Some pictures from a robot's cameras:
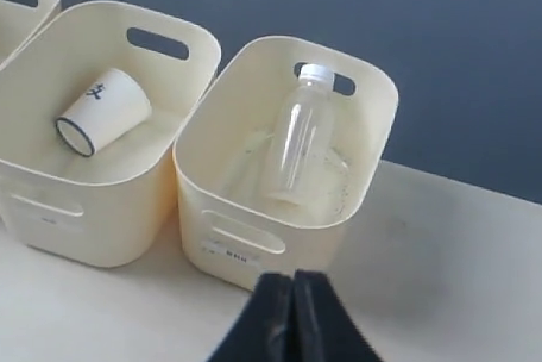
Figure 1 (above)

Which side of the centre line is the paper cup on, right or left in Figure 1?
left
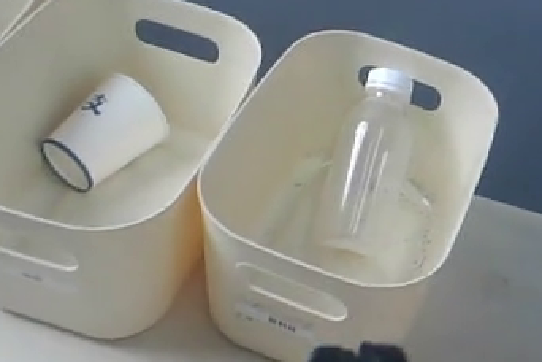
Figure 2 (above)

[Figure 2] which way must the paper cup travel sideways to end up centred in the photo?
right
